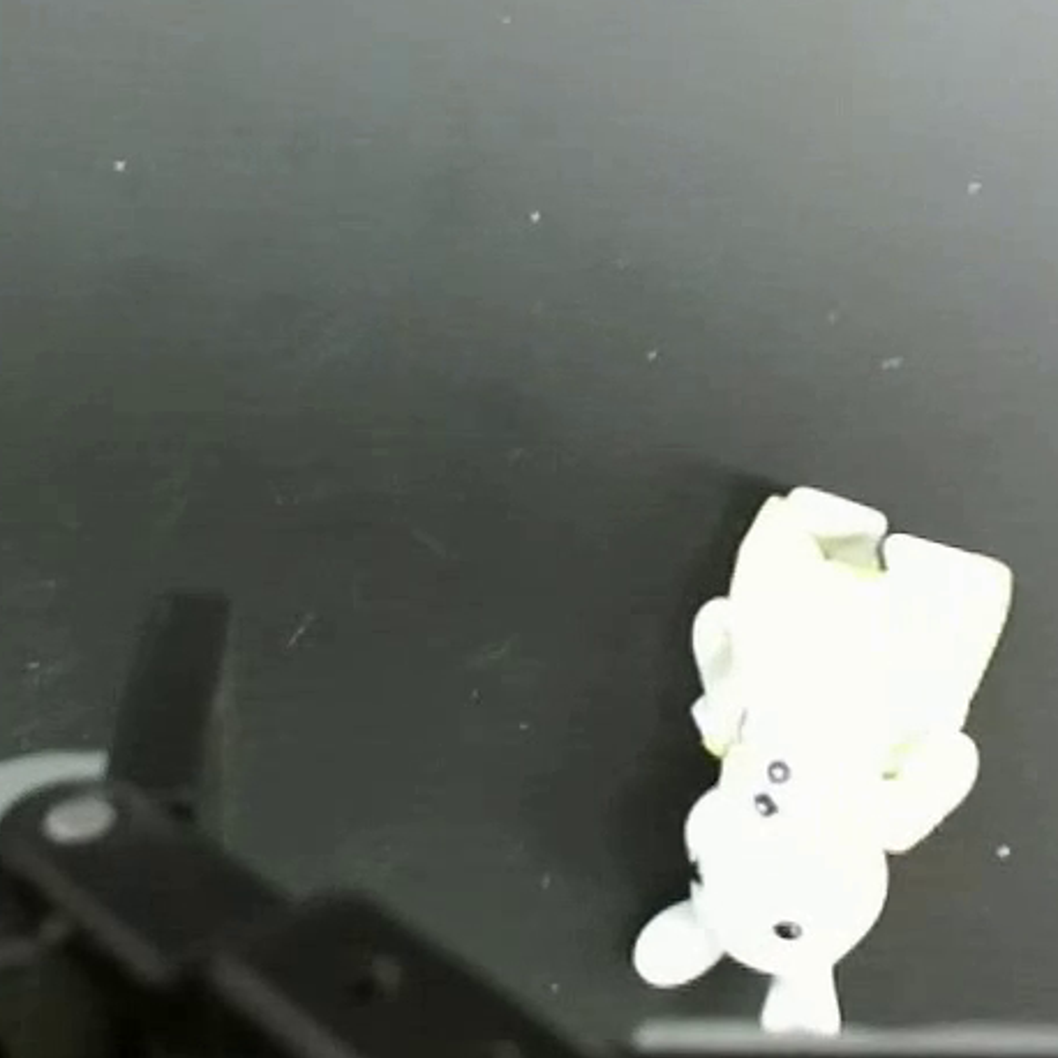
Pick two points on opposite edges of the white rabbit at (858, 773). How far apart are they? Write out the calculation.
Real size: about 4.2 cm
Edges: (701, 742), (966, 794)
Size in the image = sqrt((966 - 701)^2 + (794 - 742)^2) = 270 px
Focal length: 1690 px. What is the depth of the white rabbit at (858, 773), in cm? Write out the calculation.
Depth = focal length * real size / size in the image = 1690 * 4.2 / 270 = 26.3 cm
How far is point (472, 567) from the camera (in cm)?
28.2
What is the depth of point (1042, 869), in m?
0.295
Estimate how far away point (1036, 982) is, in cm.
30.2
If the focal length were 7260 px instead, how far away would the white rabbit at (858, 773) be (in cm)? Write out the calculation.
Depth = focal length * real size / size in the image = 7260 * 4.2 / 270 = 112.9 cm
